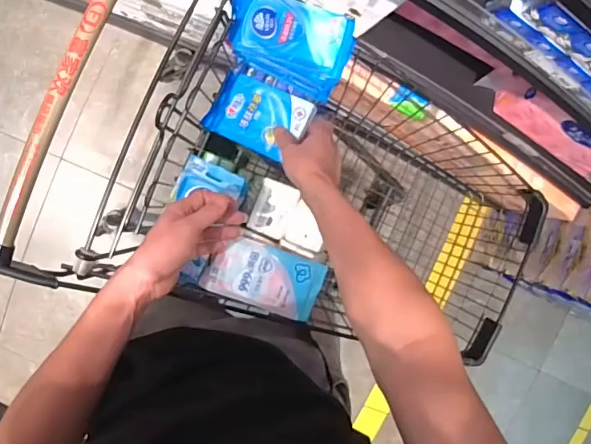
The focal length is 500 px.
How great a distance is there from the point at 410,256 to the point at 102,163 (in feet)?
2.845

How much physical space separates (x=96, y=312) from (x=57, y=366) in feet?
0.209

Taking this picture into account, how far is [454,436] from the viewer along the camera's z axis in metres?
0.287

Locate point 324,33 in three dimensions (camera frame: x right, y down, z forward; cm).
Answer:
(3.8, -23.0, 57.3)

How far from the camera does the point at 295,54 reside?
0.579 m

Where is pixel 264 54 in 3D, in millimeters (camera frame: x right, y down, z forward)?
(-35, -205, 579)

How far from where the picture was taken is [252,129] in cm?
64.4

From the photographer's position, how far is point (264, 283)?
644 mm

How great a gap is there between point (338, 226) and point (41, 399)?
32.6cm

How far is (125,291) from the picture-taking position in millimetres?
450

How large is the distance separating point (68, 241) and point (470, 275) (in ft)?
3.439

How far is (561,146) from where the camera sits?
92.5 cm

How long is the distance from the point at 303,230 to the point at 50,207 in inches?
36.45

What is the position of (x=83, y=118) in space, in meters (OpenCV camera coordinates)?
(-0.589, -0.299, 1.277)

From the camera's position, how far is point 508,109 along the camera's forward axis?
937 millimetres

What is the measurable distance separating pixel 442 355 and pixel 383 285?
85 mm

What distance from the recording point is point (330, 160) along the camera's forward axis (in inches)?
22.62

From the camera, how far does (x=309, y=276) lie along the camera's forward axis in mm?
652
